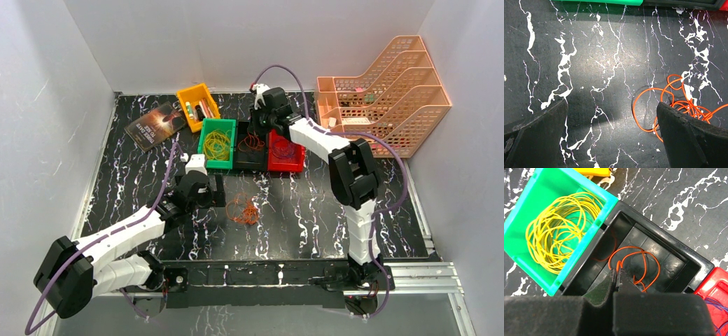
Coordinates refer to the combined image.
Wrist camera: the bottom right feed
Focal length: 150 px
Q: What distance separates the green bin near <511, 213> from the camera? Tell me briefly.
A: That's 21.4 cm.
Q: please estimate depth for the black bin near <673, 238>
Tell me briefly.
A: That's 15.1 cm.
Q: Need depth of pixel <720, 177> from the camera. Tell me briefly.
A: I'd estimate 20.7 cm.
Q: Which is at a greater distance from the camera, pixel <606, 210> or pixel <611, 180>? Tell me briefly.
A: pixel <611, 180>
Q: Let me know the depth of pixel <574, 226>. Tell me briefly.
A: Approximately 24.0 cm.
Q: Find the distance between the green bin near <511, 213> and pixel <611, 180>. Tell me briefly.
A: The distance is about 15.7 cm.
